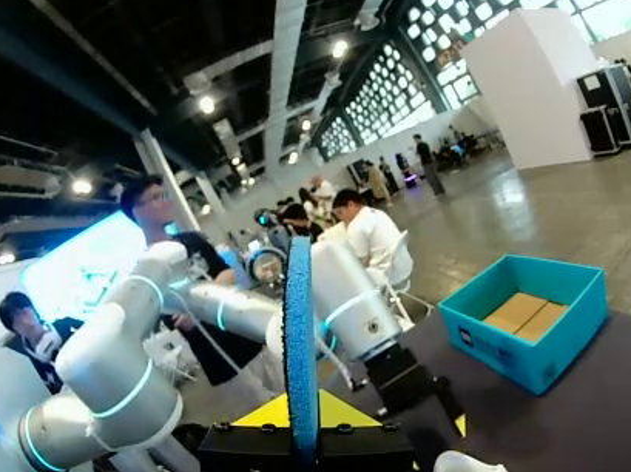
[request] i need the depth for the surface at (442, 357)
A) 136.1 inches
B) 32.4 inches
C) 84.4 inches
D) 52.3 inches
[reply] B
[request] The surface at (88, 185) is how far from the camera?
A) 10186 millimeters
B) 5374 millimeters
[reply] B
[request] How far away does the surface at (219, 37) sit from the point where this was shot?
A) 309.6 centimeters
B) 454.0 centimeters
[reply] B
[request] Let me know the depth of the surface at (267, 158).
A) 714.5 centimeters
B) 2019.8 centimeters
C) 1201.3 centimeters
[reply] A
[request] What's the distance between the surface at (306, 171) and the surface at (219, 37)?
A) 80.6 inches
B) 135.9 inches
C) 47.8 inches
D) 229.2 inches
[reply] B
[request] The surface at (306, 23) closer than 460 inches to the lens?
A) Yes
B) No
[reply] A
